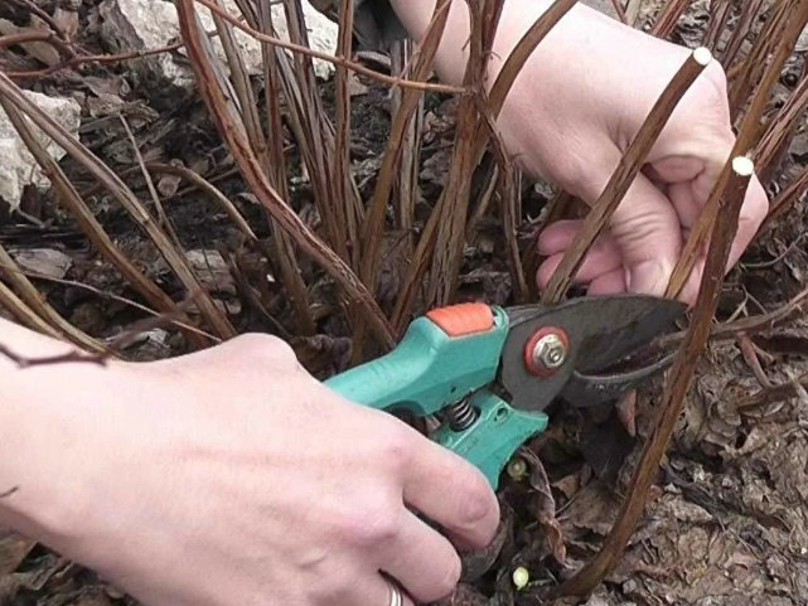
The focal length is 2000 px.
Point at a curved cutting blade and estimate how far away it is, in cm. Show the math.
Position in the image: (588, 347)
Opposite edges: (502, 379), (683, 305)
Size in pixels = sqrt((683 - 502)^2 + (379 - 305)^2) = 196 px
Real size ≈ 7.5 cm
Distance = focal length * real size / size in pixels = 2000 * 7.5 / 196 = 76.5 cm
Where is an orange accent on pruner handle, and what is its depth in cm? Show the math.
Position in the image: (463, 319)
Opposite edges: (429, 318), (494, 319)
Size in pixels = sqrt((494 - 429)^2 + (319 - 318)^2) = 65 px
Real size ≈ 2.3 cm
Distance = focal length * real size / size in pixels = 2000 * 2.3 / 65 = 70.8 cm
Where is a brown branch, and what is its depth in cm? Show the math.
Position in the image: (671, 392)
Opposite edges: (580, 596), (750, 161)
Size in pixels = sqrt((750 - 580)^2 + (596 - 161)^2) = 467 px
Real size ≈ 16.6 cm
Distance = focal length * real size / size in pixels = 2000 * 16.6 / 467 = 71.1 cm
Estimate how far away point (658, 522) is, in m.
0.82
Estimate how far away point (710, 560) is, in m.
0.81
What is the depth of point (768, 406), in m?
0.84
